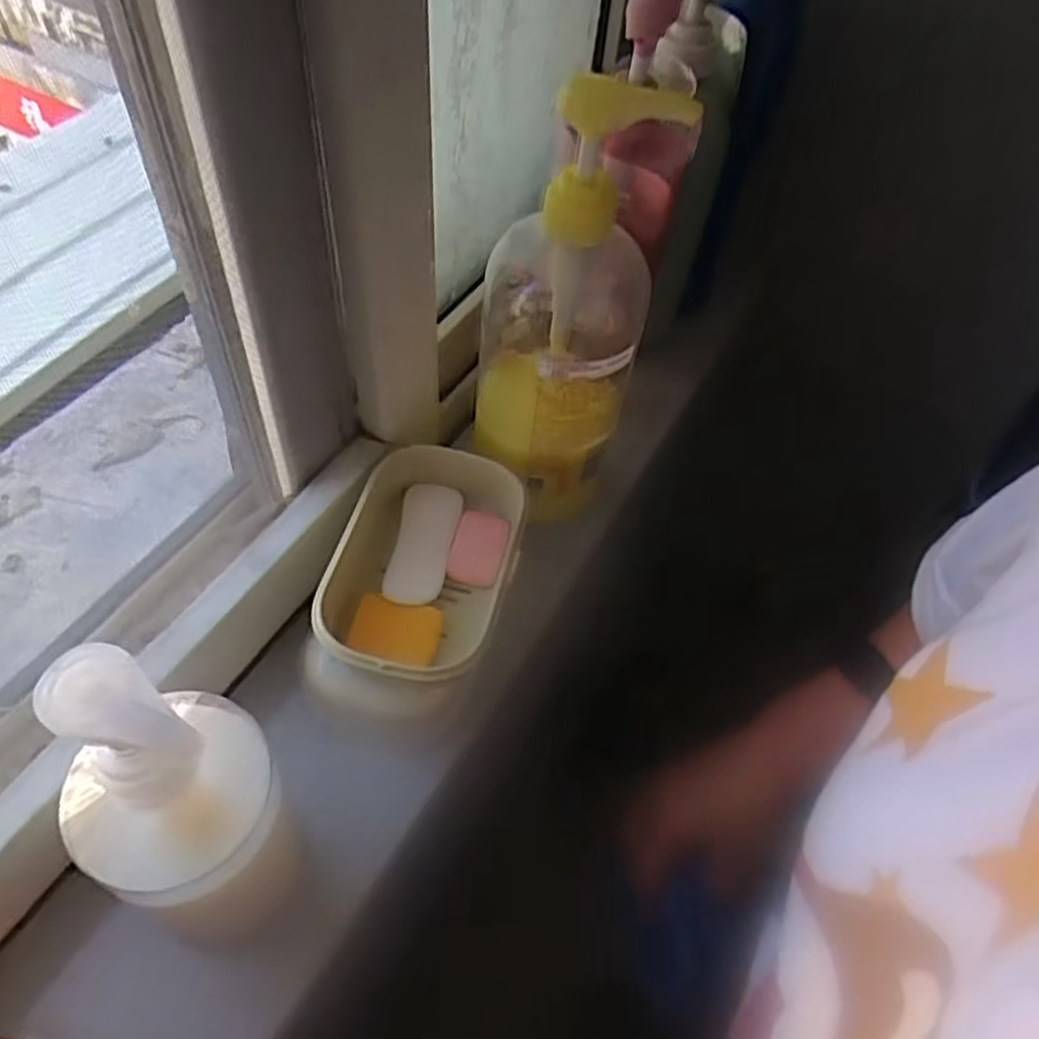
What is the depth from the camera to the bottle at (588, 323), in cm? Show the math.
Opposite edges: (647, 84), (530, 513)
Actual size across the view ≈ 23.9 cm
Size in pixels = √((647 - 530)² + (513 - 84)²) = 445 px
Focal length ≈ 790 px
Distance from the camera = focal length · actual size / size in pixels = 790 · 23.9 / 445 = 42.4 cm
